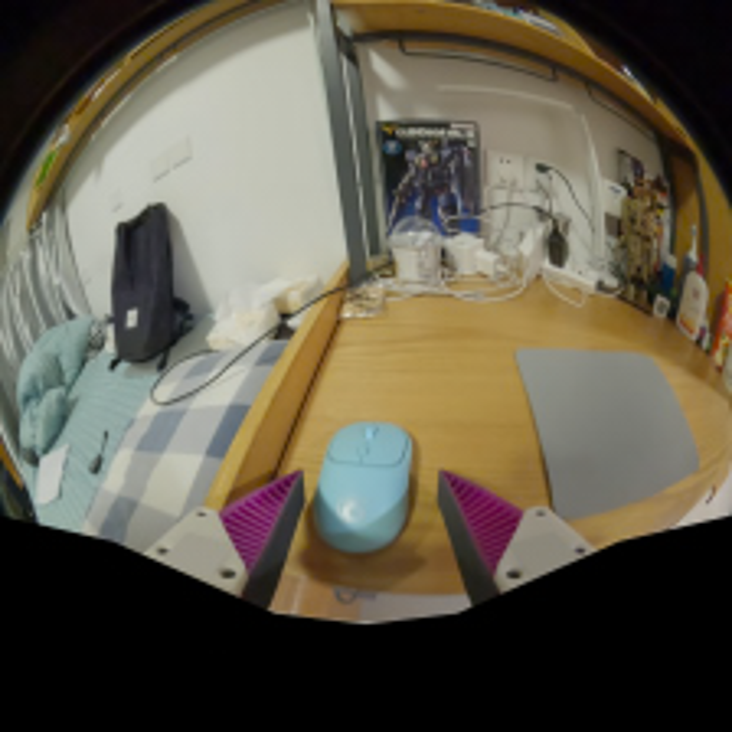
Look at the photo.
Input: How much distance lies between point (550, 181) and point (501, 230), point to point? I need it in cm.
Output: 18.7
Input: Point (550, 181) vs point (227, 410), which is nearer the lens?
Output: point (227, 410)
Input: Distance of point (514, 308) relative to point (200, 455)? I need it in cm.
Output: 46.0
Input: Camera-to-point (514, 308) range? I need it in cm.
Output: 38.4
